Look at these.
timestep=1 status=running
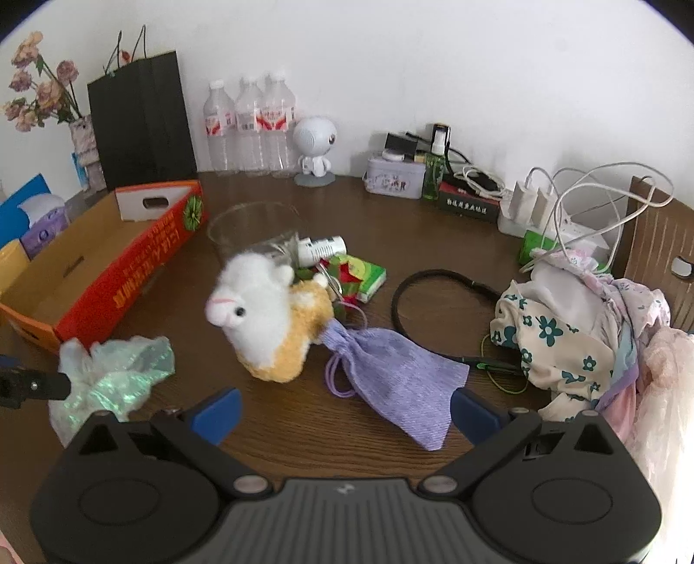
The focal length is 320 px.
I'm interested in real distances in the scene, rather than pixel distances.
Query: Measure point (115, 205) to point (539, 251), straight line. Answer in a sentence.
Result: They're about 27.7 inches apart.
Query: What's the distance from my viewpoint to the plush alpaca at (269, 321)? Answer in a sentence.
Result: I'd say 8.6 inches.
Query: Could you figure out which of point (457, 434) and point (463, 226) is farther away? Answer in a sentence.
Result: Point (463, 226) is the more distant one.
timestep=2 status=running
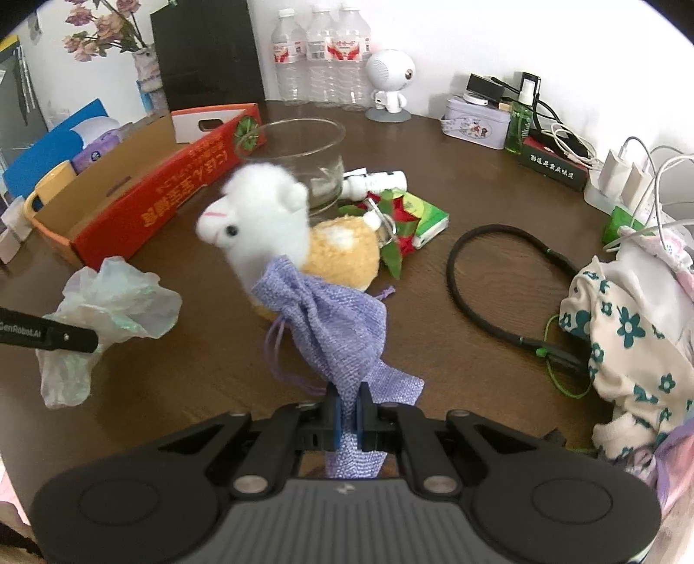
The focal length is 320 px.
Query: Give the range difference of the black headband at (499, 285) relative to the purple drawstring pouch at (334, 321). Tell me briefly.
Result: 4.4 inches farther.
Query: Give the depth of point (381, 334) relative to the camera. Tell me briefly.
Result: About 5.8 inches from the camera.
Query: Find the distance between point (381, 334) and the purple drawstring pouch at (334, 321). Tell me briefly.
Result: Around 0.9 inches, point to point.
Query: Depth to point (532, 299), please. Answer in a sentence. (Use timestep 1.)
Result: It's about 11.0 inches away.
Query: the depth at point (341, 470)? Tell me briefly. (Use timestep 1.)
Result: Approximately 8.8 inches.
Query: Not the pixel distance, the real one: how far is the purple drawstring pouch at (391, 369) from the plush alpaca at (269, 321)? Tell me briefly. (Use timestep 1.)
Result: 3.8 inches or so.
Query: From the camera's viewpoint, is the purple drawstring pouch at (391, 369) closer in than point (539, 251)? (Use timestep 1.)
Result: Yes
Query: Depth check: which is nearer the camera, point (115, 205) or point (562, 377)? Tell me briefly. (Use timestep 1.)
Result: Point (562, 377), I think.
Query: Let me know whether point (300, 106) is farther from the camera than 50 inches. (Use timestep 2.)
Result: No
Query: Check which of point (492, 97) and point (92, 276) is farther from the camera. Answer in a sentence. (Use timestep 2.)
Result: That would be point (492, 97).
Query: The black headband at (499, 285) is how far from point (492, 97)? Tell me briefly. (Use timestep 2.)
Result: About 13.3 inches.
